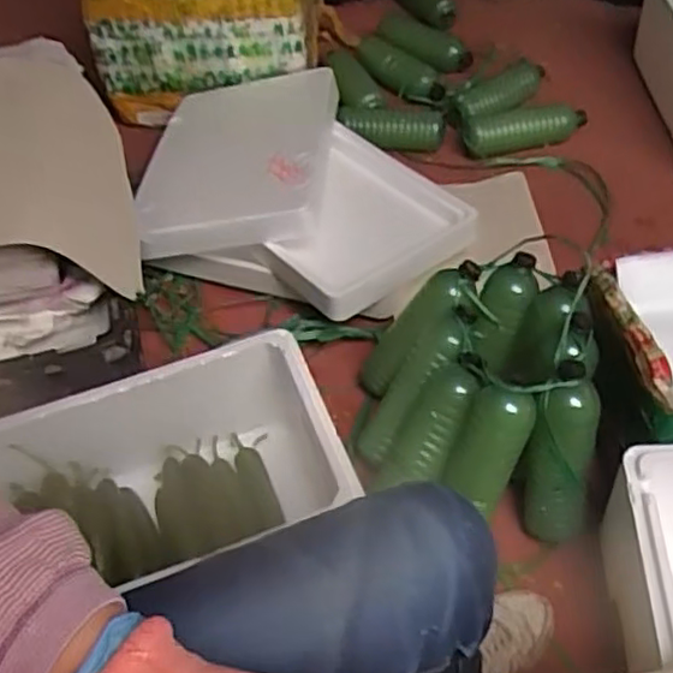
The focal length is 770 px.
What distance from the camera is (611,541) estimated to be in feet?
2.676

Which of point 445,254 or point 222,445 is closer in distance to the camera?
point 222,445

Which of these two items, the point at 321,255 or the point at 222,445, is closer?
the point at 222,445

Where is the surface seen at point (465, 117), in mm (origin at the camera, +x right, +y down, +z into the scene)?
(233, -387, 1402)

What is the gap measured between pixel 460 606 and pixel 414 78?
122.9cm

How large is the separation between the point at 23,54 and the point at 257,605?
0.996 m

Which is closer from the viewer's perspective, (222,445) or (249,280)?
(222,445)

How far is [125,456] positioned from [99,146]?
439 millimetres

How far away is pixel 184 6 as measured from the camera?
1.271 metres

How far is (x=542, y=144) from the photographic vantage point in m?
1.439

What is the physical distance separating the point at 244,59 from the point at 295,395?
671 millimetres

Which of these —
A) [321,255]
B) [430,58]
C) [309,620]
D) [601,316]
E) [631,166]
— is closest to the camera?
[309,620]

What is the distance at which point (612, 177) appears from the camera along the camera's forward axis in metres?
1.356

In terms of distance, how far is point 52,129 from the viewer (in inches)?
45.16

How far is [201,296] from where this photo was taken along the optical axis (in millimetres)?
1237

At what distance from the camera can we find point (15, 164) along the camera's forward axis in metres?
1.181

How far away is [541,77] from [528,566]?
1114mm

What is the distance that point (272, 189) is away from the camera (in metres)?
1.171

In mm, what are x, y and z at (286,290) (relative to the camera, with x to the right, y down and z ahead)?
(-73, -67, 1166)

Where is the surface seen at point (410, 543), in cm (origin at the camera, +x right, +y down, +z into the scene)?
(4.1, 11.5, 41.5)

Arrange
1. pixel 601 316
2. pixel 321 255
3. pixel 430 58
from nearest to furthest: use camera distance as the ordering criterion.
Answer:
pixel 601 316 → pixel 321 255 → pixel 430 58

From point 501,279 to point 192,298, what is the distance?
0.506 m

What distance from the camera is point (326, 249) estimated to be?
3.853 feet
